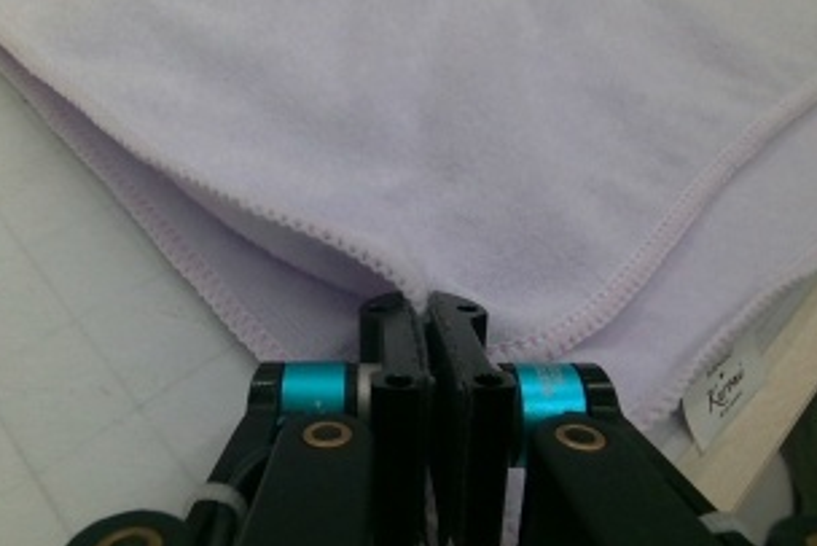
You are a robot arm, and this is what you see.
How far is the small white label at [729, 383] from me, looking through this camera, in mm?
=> 128 mm
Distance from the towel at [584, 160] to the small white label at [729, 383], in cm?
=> 6.8 cm
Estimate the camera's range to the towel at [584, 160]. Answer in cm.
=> 15.9 cm
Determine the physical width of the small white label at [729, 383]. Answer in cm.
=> 1.1 cm
